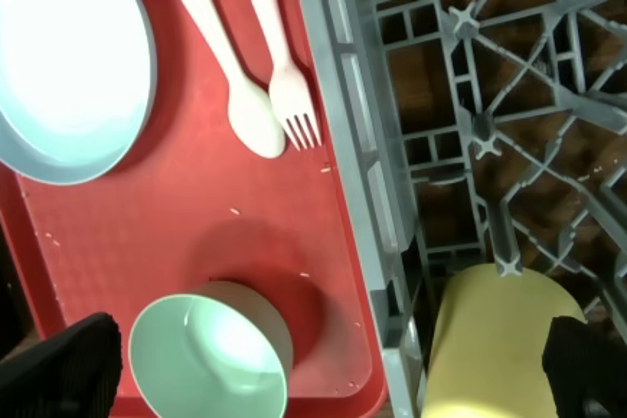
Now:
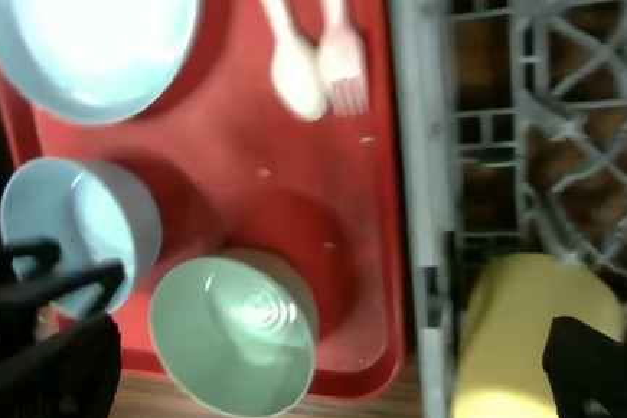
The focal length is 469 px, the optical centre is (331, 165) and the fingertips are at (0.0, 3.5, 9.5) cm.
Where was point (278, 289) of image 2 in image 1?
[246, 320]
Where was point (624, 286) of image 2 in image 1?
[586, 284]
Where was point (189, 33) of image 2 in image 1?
[149, 88]
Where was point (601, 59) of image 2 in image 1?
[526, 71]
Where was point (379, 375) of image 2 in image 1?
[370, 397]
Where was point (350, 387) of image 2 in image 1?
[342, 411]
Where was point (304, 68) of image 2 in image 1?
[260, 110]
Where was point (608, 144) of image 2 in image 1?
[548, 150]
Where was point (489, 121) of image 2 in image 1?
[434, 140]
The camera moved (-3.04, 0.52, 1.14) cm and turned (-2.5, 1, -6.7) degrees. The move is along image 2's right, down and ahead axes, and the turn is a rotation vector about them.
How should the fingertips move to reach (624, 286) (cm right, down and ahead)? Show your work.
In image 1: (586, 284)
Lens distortion: small
Without the rotation = (586, 284) rotated by (2.5, -1, 6.7) degrees = (559, 289)
Parallax in x = 559 − 624 = -65 px
Pixels from centre = 559 − 331 = 228 px
Depth = (focal length × move right − pixels from centre × move ahead) ÷ parallax = (469 × (-3.04) − 228 × 1.14) ÷ (-65) = (-1425.76 − 259.92) ÷ (-65) = -1685.68 ÷ (-65) = 25.9 cm
Right of the camera ≈ 16.3 cm
Down from the camera ≈ 6.7 cm
Offset = (right, down, depth) − fingertips = (16.3, 6.7, 25.9) − (0.0, 3.5, 9.5) = (16.3, 3.2, 16.4) cm
Between the fingers? no
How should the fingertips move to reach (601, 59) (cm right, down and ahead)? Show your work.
In image 1: (526, 71)
Lens distortion: small
Without the rotation = (526, 71) rotated by (2.5, -1, 6.7) degrees = (529, 73)
Parallax in x = 529 − 601 = -72 px
Pixels from centre = 529 − 331 = 198 px
Depth = (focal length × move right − pixels from centre × move ahead) ÷ parallax = (469 × (-3.04) − 198 × 1.14) ÷ (-72) = (-1425.76 − 225.72) ÷ (-72) = -1651.48 ÷ (-72) = 22.9 cm
Right of the camera = (x − centre x) × depth ÷ focal length = (601 − 331) × 22.9 ÷ 469 = 13.2 cm
Down from the camera = (y − centre y) × depth ÷ focal length = (59 − 165) × 22.9 ÷ 469 = -5.2 cm
Offset = (right, down, depth) − fingertips = (13.2, -5.2, 22.9) − (0.0, 3.5, 9.5) = (13.2, -8.7, 13.4) cm
Between the fingers? no
